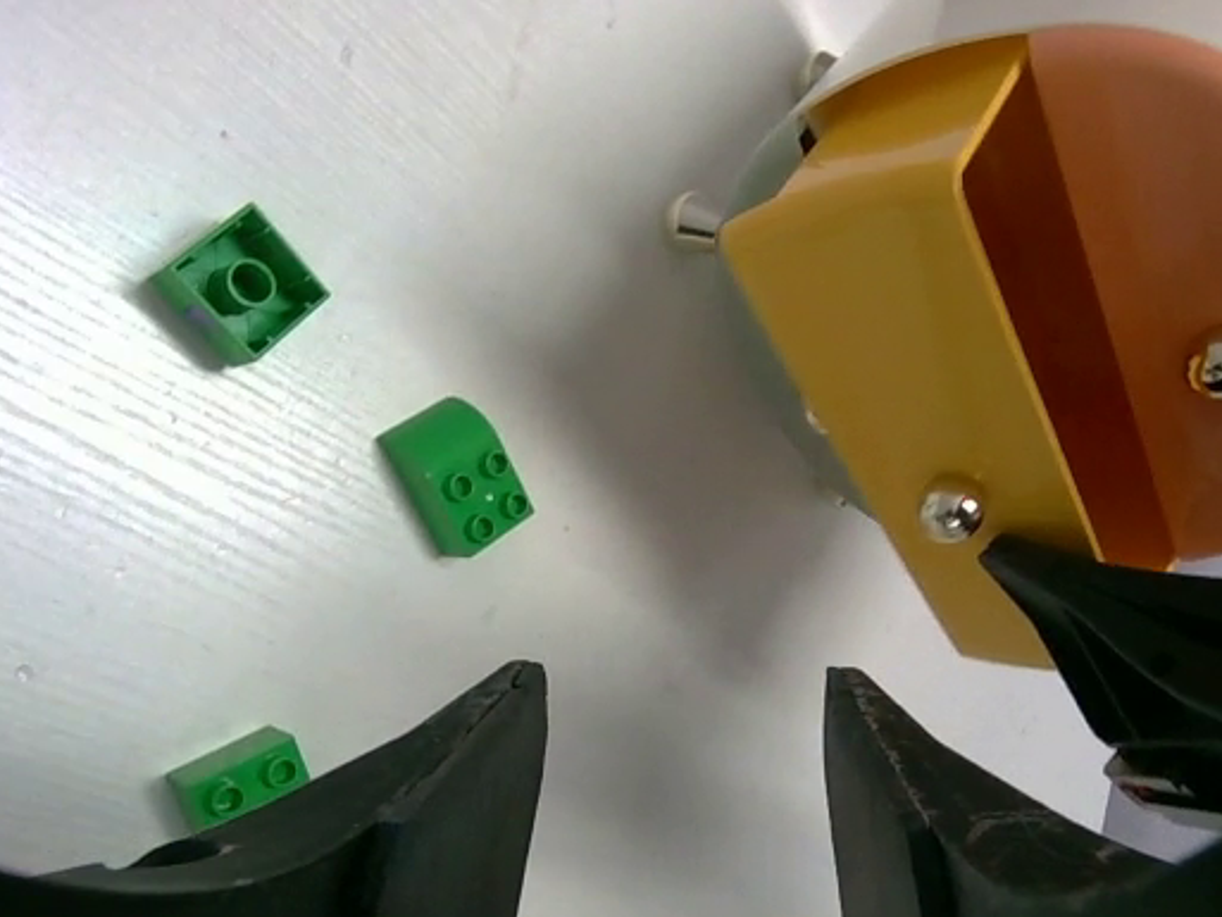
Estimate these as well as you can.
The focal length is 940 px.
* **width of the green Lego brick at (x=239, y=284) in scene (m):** 0.04
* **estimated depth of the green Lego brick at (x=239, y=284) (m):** 0.27
